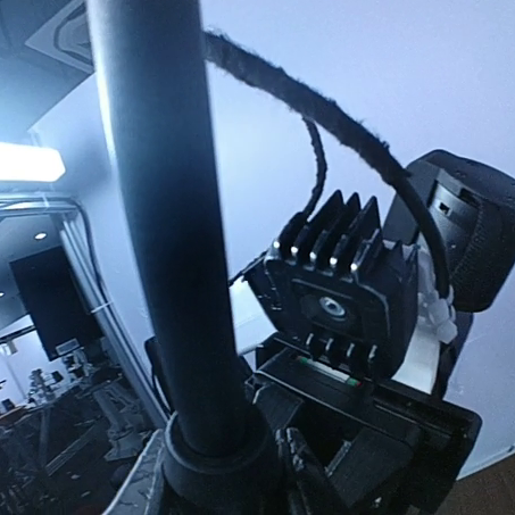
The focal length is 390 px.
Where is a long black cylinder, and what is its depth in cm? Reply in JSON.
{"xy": [143, 14], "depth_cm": 3.7}
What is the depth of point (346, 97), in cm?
53.4
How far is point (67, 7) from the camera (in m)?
1.70
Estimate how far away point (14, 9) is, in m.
1.75
